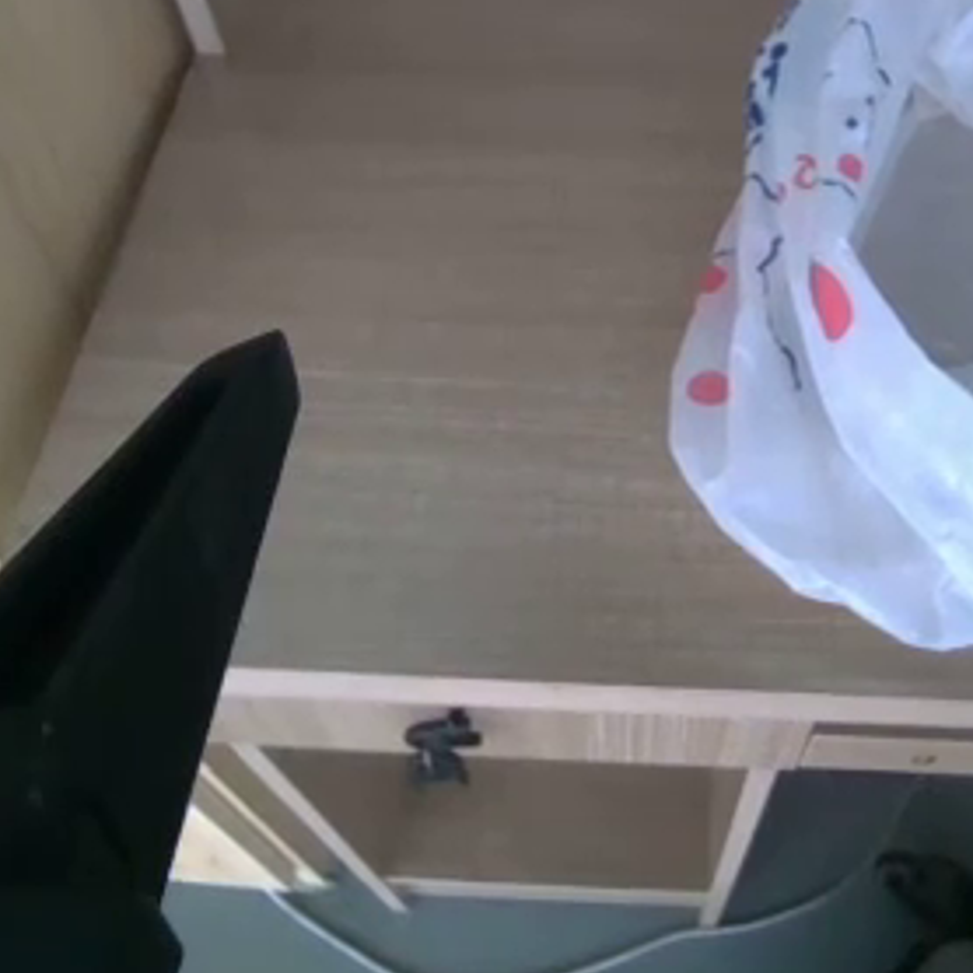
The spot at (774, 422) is 0.050 m above the table.
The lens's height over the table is 0.397 m.
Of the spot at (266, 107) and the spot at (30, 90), the spot at (30, 90) is higher.
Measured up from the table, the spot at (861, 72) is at 0.124 m.
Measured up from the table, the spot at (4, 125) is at 0.075 m.
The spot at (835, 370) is 0.080 m above the table.
